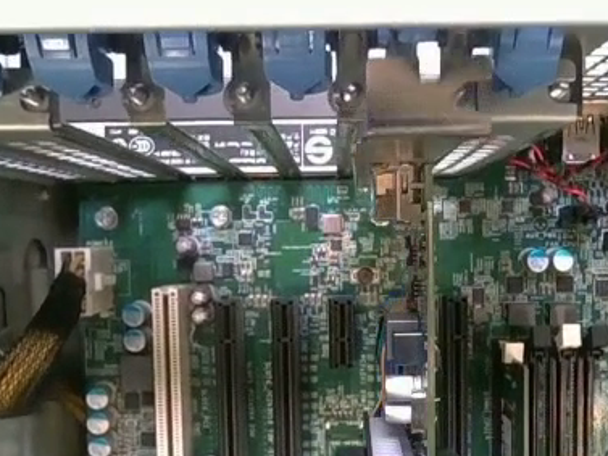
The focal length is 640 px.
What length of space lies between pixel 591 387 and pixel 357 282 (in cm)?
9.4

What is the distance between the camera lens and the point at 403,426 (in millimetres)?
145

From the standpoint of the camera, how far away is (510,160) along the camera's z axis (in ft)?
0.713

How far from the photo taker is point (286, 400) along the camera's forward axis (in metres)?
0.230

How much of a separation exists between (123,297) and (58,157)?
0.262 ft

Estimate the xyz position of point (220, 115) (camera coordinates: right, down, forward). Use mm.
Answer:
(-16, -22, 127)

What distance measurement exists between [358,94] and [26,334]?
0.366 ft

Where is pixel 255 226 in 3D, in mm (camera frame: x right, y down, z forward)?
(-17, 0, 235)

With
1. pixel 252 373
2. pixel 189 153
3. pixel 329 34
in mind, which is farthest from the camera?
pixel 252 373

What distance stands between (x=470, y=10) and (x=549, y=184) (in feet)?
0.533

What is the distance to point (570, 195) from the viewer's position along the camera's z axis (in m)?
0.226

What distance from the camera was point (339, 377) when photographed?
0.232 m

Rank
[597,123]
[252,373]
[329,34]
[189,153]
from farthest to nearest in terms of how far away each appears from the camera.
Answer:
[252,373], [597,123], [189,153], [329,34]

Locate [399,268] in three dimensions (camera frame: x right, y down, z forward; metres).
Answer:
(0.035, 0.015, 0.231)

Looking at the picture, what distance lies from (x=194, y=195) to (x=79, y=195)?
0.042 m

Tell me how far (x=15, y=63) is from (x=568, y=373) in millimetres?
198

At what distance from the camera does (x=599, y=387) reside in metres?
0.226

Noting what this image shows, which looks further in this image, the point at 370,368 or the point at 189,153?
the point at 370,368

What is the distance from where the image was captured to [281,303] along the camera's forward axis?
0.735ft

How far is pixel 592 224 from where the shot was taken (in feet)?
0.743

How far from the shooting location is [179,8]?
82 millimetres

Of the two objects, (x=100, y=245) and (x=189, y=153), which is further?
(x=100, y=245)

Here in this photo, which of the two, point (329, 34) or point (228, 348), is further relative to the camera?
point (228, 348)
